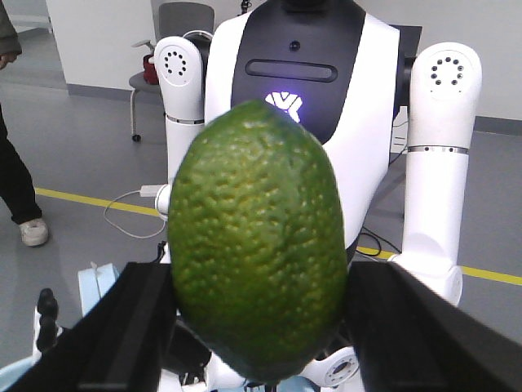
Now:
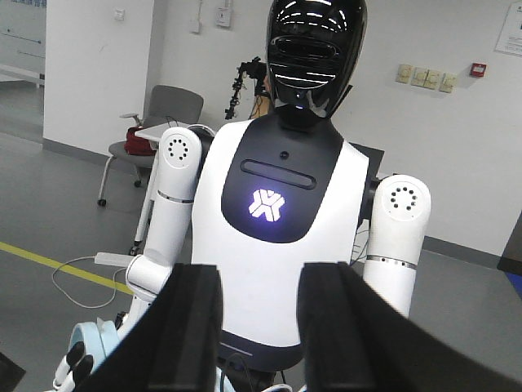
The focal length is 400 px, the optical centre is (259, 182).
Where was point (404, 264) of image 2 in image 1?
[452, 149]
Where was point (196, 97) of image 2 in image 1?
[206, 9]
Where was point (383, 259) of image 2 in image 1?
[427, 148]
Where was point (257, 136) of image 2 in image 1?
[260, 29]
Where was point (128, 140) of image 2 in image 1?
[146, 70]
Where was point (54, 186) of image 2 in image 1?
[87, 129]
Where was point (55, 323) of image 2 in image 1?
[116, 257]
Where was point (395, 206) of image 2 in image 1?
[438, 82]
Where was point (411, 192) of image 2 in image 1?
[456, 62]
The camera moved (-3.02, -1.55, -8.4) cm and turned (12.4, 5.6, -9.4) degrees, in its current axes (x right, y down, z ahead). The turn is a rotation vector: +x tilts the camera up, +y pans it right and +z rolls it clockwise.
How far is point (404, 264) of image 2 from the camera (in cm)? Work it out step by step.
Match in image 1: (452, 149)
Lens distortion: small
Without the rotation = (452, 149) rotated by (-12.4, -5.6, 9.4) degrees = (404, 263)
Parallax in y = 263 - 264 = -1 px, too small to triangulate
Estimated depth: about 68.5 cm
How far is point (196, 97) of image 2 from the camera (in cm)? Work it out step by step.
Match in image 1: (206, 9)
Lens distortion: small
Without the rotation = (206, 9) rotated by (-12.4, -5.6, 9.4) degrees = (191, 93)
Parallax in x = 191 - 196 = -5 px, too small to triangulate
Estimated depth: about 324.4 cm
